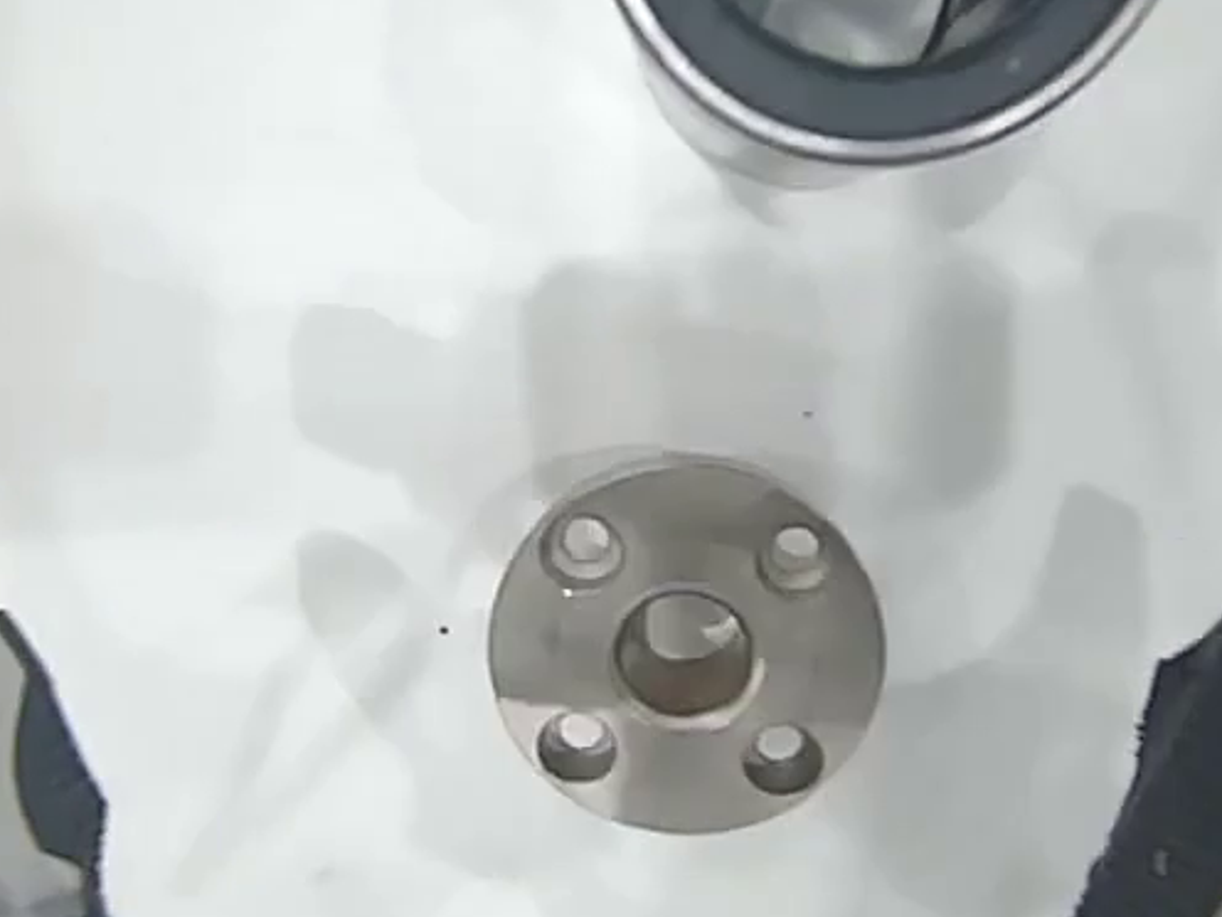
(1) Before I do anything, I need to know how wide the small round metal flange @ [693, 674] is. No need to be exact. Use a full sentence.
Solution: Side to side, the width of the small round metal flange @ [693, 674] is about 6 cm.
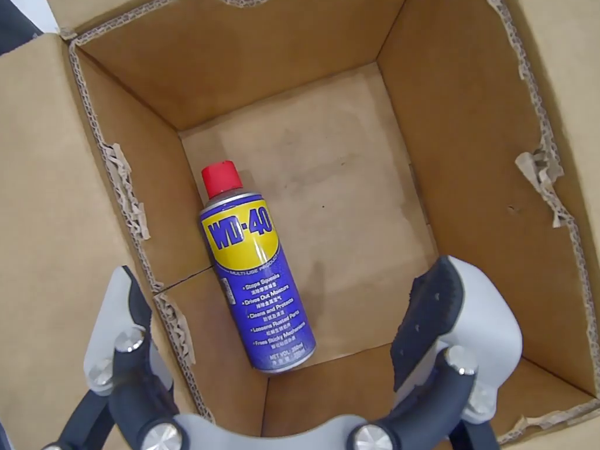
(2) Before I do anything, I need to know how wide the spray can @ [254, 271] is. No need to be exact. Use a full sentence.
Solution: Side to side, the width of the spray can @ [254, 271] is about 6 cm.
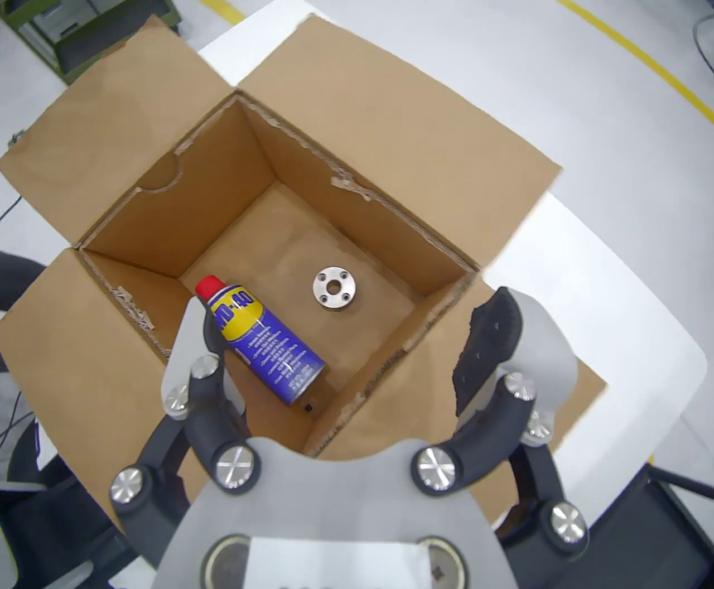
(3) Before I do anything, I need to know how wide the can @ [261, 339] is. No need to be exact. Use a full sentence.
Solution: Side to side, the width of the can @ [261, 339] is about 6 cm.
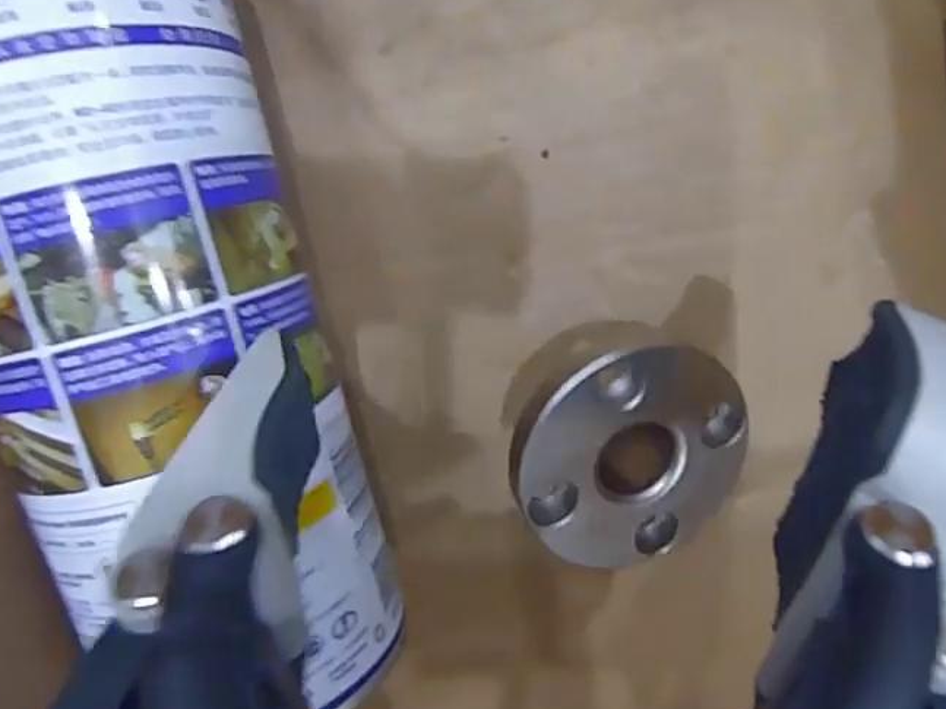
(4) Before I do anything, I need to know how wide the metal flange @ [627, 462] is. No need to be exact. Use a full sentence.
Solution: Side to side, the width of the metal flange @ [627, 462] is about 6 cm.
